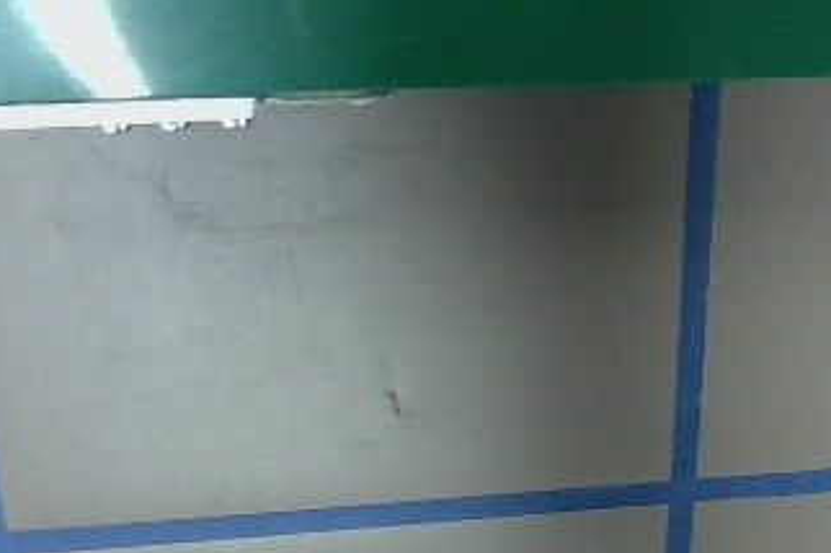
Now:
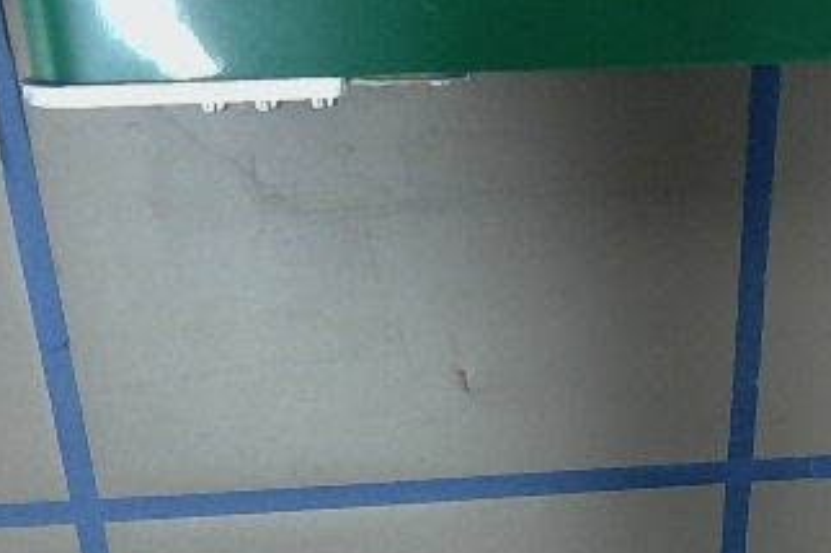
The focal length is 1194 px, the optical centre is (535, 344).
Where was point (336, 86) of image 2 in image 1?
[249, 107]
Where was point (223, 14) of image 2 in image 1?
[122, 30]
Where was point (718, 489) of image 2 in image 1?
[661, 510]
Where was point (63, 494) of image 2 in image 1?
out of view
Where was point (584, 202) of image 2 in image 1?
[519, 218]
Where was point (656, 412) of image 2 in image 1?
[596, 432]
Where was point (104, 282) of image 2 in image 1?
[7, 306]
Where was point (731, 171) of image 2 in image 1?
[672, 185]
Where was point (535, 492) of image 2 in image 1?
[471, 516]
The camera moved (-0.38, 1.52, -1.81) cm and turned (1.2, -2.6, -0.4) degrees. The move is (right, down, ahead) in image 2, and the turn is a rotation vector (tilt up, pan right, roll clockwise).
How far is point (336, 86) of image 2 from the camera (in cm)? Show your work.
Match in image 1: (249, 107)
Lens distortion: small
Corrected for the turn = (249, 107) rotated by (-1.2, 2.6, 0.4) degrees = (308, 133)
Disparity in y = 133 − 86 = 47 px
Pixels from centre = 133 − 344 = -211 px
Depth = (focal length × move down − pixels from centre × move ahead) ÷ disparity = (1194 × 1.52 − (-211) × (-1.81)) ÷ 47 = (1814.88 − 381.91) ÷ 47 = 1432.97 ÷ 47 = 30.5 cm
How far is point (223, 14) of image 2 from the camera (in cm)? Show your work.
Match in image 1: (122, 30)
Lens distortion: small
Corrected for the turn = (122, 30) rotated by (-1.2, 2.6, 0.4) degrees = (186, 58)
Disparity in y = 58 − 14 = 44 px
Pixels from centre = 58 − 344 = -286 px
Depth = (focal length × move down − pixels from centre × move ahead) ÷ disparity = (1194 × 1.52 − (-286) × (-1.81)) ÷ 44 = (1814.88 − 517.66) ÷ 44 = 1297.22 ÷ 44 = 29.5 cm
